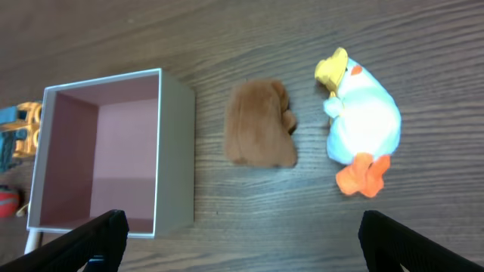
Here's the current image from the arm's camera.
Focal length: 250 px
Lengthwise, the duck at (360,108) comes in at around 15.7 cm.
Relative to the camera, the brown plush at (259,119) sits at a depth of 25.2 cm.
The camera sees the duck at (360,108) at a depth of 23.8 cm.
